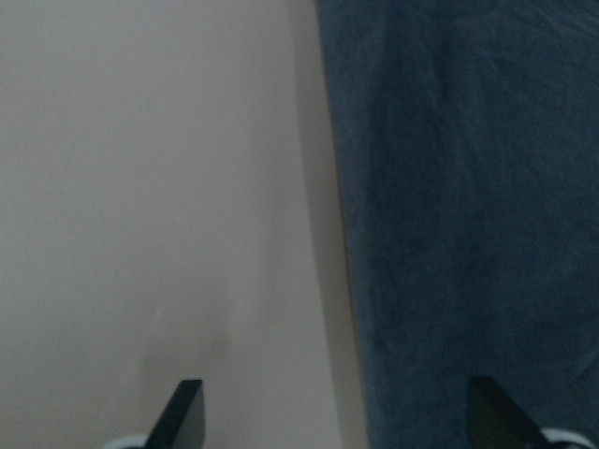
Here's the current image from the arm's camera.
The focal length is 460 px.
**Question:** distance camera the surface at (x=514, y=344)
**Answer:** Approximately 22.3 cm.

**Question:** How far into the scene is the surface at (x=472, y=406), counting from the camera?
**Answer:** Looks like 12.9 cm.

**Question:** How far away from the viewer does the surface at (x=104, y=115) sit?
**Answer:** About 18.8 cm from the camera.

